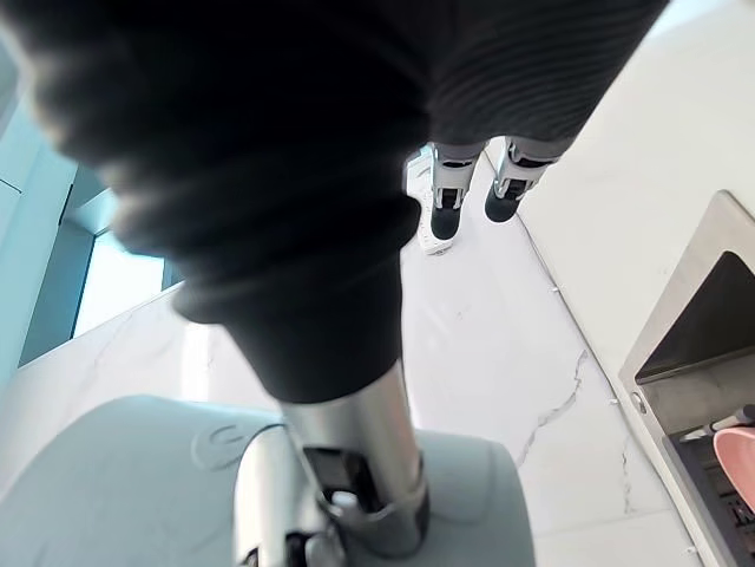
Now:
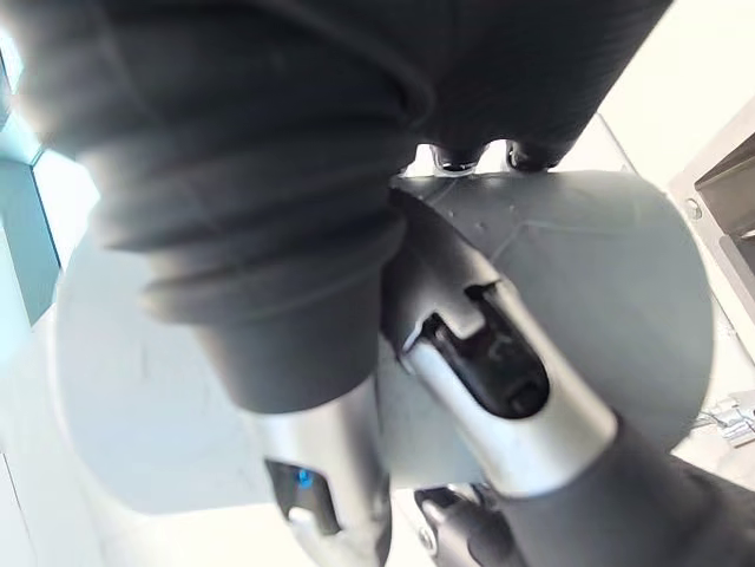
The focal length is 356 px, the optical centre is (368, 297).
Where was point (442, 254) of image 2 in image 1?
moved
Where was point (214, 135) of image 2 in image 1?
on the gripper
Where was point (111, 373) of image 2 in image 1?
out of view
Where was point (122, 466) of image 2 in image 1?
out of view
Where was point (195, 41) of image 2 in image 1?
on the gripper
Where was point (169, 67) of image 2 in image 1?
on the gripper
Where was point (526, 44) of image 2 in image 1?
on the gripper
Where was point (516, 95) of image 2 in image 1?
on the gripper
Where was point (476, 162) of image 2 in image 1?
on the gripper
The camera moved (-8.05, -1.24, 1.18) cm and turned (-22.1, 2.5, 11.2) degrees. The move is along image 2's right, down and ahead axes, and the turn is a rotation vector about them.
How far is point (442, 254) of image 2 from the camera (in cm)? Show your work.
In image 1: it moved, so can't triangulate
Depth by eye: about 6.8 cm
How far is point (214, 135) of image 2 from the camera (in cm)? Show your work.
In image 1: it moves with the camera, so can't triangulate
Depth by eye: about 4.4 cm
